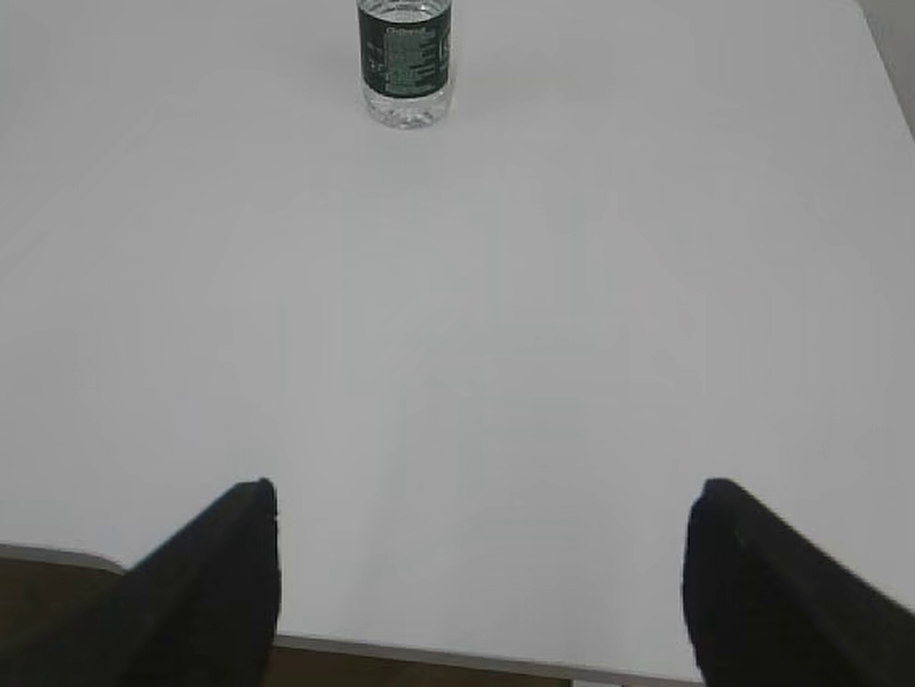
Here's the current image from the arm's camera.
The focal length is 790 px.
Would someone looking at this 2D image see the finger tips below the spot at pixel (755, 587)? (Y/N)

N.

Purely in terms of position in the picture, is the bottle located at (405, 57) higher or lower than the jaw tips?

Higher.

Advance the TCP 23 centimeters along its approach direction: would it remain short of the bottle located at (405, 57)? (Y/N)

Y.

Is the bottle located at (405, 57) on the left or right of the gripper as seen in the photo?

left

